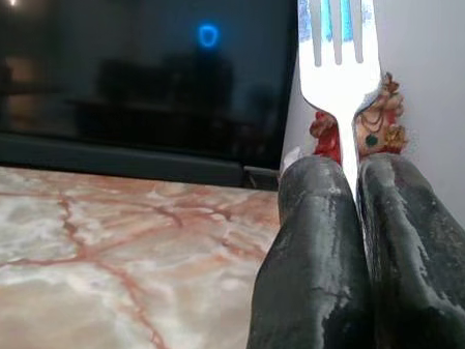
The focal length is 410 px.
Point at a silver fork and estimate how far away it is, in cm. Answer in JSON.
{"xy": [341, 89], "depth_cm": 11.8}
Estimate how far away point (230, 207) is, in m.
0.72
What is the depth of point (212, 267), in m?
0.49
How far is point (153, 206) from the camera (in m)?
0.67
